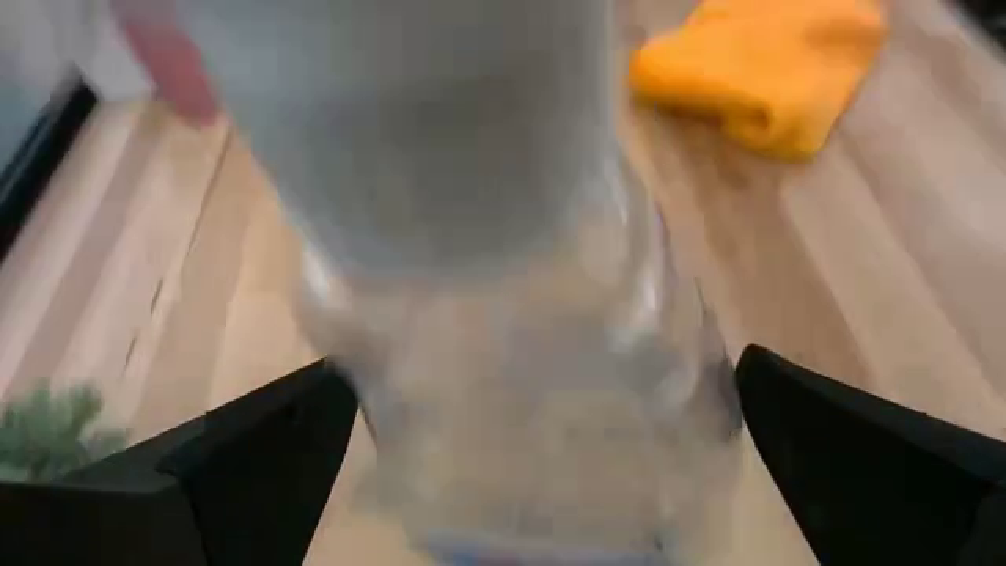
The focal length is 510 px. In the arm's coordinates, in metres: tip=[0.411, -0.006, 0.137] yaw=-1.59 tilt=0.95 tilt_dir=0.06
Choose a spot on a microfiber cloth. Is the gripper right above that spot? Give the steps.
Microfiber cloth: at (763, 62)
Going straight down, the gripper lands at: (564, 509)
Gap right in the picture ~ 0.137 m
Gap up in the picture ~ 0.243 m
Picture right, in the arm's axes = (cos(yaw), sin(yaw)) = (cos(-1.59), sin(-1.59)) = (-0.019, -1.000)
Picture up, in the arm's axes = (-sin(yaw), cos(yaw)) = (1.000, -0.019)
Move = gap right * picture right + gap up * picture up = 0.137 * (-0.019, -1.000) + 0.243 * (1.000, -0.019) = (0.240, -0.142) m
New position = tip + move = (0.411, -0.006) + (0.240, -0.142) = (0.651, -0.148) m
Distance to move = sqrt(0.240**2 + (-0.142)**2) = 0.279 m
Lined up (within 0.02 m)? 0.279 >= 0.02, so no
